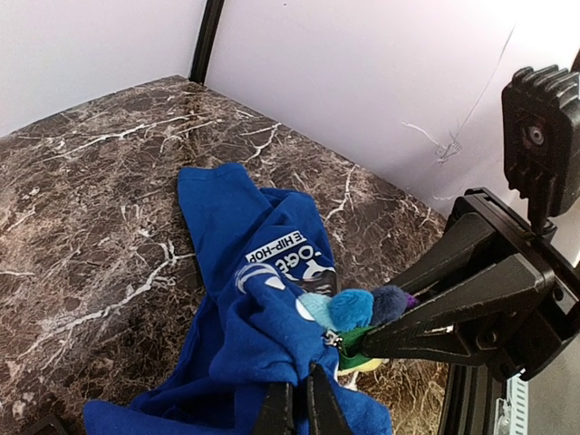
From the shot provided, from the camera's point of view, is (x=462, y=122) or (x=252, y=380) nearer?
(x=252, y=380)

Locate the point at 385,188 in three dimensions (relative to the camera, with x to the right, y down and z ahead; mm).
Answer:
(185, -50, 555)

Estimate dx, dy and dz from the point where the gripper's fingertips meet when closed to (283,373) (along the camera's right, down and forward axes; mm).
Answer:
(-3, -9, -12)

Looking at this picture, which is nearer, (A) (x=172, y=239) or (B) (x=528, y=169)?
(B) (x=528, y=169)

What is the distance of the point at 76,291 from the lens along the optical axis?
0.241 metres

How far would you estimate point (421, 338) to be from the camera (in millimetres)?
126

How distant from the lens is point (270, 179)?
1.514 feet

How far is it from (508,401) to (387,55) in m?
0.594

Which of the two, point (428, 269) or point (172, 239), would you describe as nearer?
point (428, 269)

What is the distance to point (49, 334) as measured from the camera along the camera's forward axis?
0.663ft

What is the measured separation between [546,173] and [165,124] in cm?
52.0

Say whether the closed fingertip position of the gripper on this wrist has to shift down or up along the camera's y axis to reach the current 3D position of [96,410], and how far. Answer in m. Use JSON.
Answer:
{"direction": "down", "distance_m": 0.032}

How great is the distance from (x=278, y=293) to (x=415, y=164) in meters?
0.562

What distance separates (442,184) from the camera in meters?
0.576

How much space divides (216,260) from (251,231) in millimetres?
49

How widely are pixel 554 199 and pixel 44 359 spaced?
34.2 cm

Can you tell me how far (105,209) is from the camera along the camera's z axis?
0.321m

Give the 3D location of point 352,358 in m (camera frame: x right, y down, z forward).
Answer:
(0.028, 0.058, 0.116)

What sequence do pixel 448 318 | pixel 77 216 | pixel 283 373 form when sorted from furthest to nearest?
pixel 77 216
pixel 448 318
pixel 283 373

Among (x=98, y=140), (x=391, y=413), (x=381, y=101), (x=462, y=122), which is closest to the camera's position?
(x=391, y=413)

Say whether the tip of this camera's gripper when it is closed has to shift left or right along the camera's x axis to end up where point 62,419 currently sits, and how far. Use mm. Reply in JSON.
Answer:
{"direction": "left", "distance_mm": 173}

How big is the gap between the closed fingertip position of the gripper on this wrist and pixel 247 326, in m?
0.024

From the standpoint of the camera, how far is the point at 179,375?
0.214 meters

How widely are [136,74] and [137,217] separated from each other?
39.5 centimetres

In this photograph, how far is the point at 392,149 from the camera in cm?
59.5

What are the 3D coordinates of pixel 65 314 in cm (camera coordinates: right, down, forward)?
(-19.7, 8.8, 22.2)

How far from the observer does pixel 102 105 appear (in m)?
0.477
